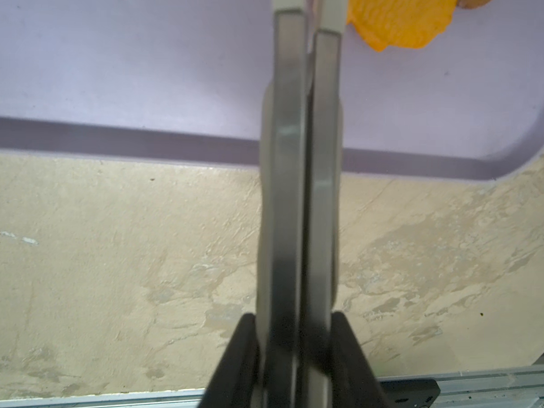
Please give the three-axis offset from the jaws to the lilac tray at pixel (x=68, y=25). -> 88 millimetres left, 80 millimetres up and 64 millimetres forward from the fingertips.
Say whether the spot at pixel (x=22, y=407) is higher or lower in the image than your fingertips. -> In the image, the spot at pixel (x=22, y=407) appears lower than the fingertips.
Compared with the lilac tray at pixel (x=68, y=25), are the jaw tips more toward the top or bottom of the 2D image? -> The jaw tips are closer to the bottom edge than the lilac tray at pixel (x=68, y=25).
